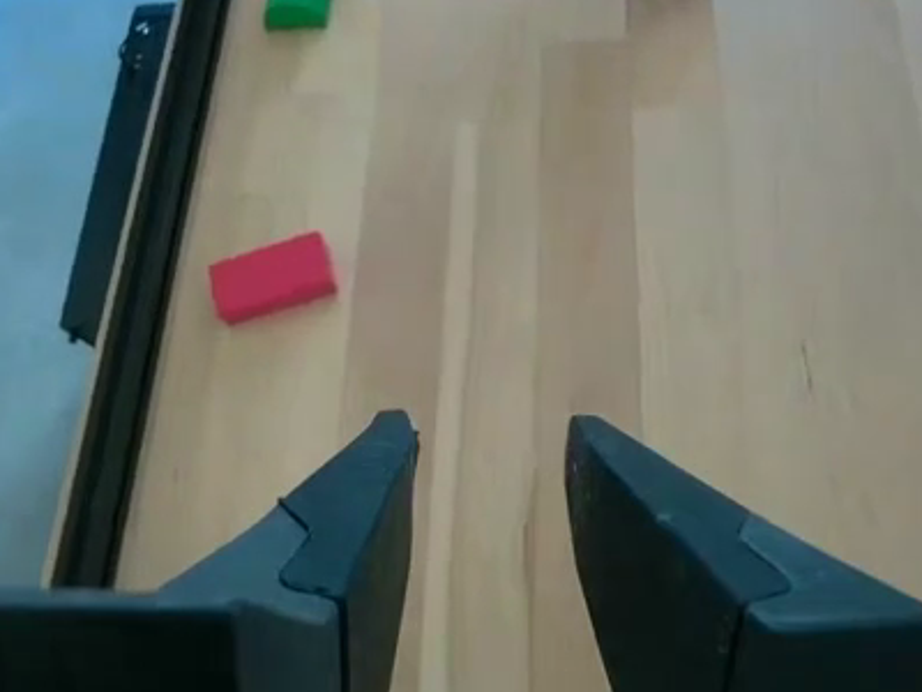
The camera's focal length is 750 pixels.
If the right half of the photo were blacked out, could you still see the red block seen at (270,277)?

yes

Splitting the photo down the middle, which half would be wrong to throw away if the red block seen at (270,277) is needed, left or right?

left

